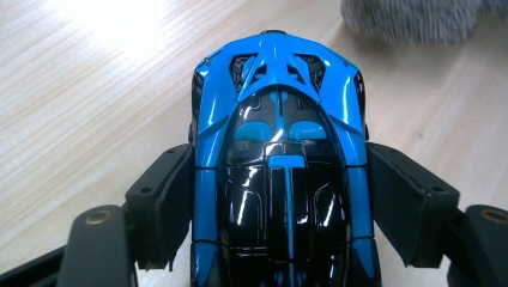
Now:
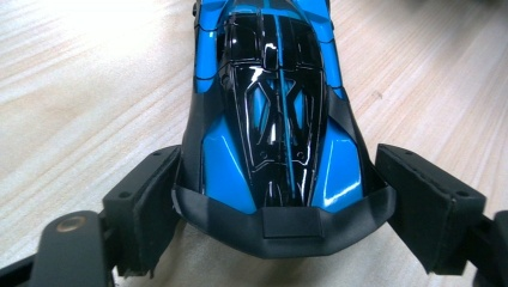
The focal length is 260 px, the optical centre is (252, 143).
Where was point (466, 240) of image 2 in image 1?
on the gripper
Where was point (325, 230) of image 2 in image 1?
out of view
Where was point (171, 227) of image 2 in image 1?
on the gripper
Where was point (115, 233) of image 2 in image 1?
on the gripper
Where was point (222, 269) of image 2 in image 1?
out of view
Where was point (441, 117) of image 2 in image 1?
[493, 151]
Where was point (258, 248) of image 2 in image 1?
out of view
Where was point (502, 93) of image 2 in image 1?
out of view
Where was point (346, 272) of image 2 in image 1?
out of view
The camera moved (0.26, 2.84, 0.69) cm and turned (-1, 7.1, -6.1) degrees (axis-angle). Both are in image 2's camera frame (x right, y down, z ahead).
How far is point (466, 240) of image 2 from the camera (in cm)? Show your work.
Match in image 1: it moves with the camera, so can't triangulate
Estimated depth ≈ 5.9 cm
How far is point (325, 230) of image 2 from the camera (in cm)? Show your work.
Match in image 1: out of view, so can't triangulate
Estimated depth ≈ 6.6 cm
